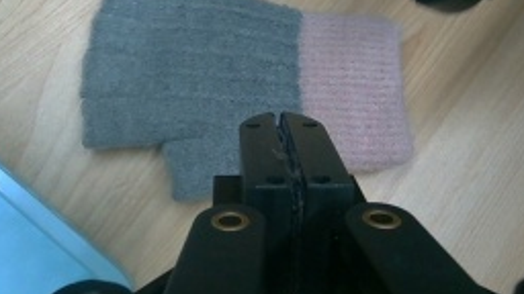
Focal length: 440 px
**Suppose the image is rotated so its left edge becomes the top edge. Would the pink cuff at 351,86 be below or above the glove at 207,58?**
Below

**If a person has spotted the glove at 207,58, is looking rightward in the picture the right advice for finding the pink cuff at 351,86?**
Yes

